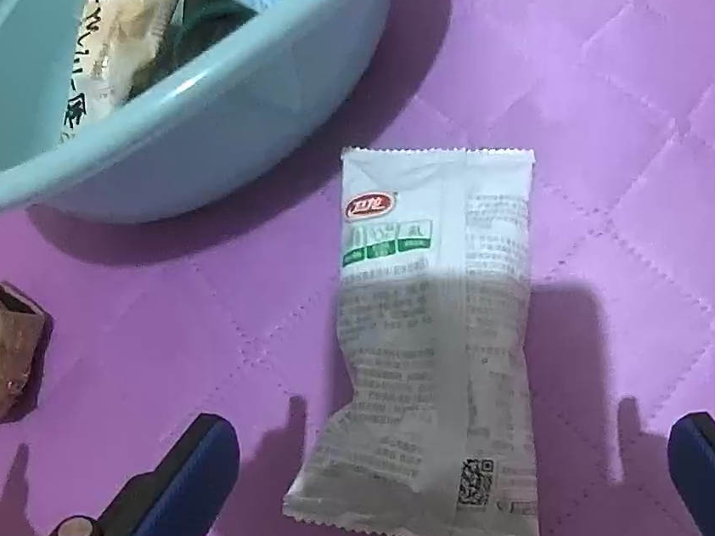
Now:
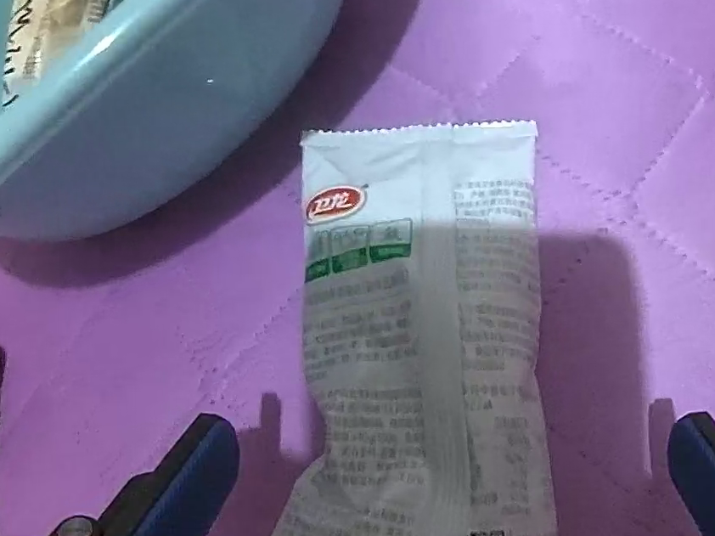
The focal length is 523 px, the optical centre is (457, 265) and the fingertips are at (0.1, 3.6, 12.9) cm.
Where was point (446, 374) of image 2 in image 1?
[453, 339]
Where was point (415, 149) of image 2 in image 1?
[435, 167]
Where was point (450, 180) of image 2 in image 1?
[463, 192]
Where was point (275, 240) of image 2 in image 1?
[315, 233]
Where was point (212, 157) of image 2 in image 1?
[262, 165]
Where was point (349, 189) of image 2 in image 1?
[382, 195]
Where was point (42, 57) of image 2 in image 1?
[109, 62]
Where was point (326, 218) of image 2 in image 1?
[362, 217]
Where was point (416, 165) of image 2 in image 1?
[436, 179]
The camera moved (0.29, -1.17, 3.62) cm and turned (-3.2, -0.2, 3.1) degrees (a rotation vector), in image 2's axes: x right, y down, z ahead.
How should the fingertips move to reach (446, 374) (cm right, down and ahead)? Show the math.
Match in image 1: (453, 339)
Lens distortion: small
With the camera's turn undone = (453, 339) rotated by (3.2, 0.2, -3.1) degrees = (458, 309)
Shift in y = 309 - 374 = -65 px
Pixels from centre = 309 - 265 = 44 px
Depth = (focal length * move down - pixels from centre * move ahead) / shift = (523 * (-1.17) - 44 * 3.62) / (-65) = (-611.91 - 159.28) / (-65) = -771.19 / (-65) = 11.9 cm
Right of the camera = (x - centre x) * depth / focal length = (446 - 457) * 11.9 / 523 = -0.3 cm
Down from the camera = (y - centre y) * depth / focal length = (374 - 265) * 11.9 / 523 = 2.5 cm
From the fingertips = (right, down, depth) - fingertips = (-0.3, 2.5, 11.9) - (0.1, 3.6, 12.9) = (-0.4, -1.1, -1.0) cm
Would the fingertips close on that exact spot? maybe
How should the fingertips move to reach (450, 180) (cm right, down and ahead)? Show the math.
Match in image 1: (463, 192)
Lens distortion: small
With the camera's turn undone = (463, 192) rotated by (3.2, 0.2, -3.1) degrees = (460, 162)
Shift in y = 162 - 180 = -18 px
Pixels from centre = 162 - 265 = -103 px
Depth = (focal length * move down - pixels from centre * move ahead) / shift = (523 * (-1.17) - (-103) * 3.62) / (-18) = (-611.91 - (-372.86)) / (-18) = -239.05 / (-18) = 13.3 cm
Right of the camera = (x - centre x) * depth / focal length = (450 - 457) * 13.3 / 523 = -0.2 cm
Down from the camera = (y - centre y) * depth / focal length = (180 - 265) * 13.3 / 523 = -2.2 cm
From the fingertips = (right, down, depth) - fingertips = (-0.2, -2.2, 13.3) - (0.1, 3.6, 12.9) = (-0.3, -5.8, 0.4) cm
Would the fingertips close on that exact spot? no
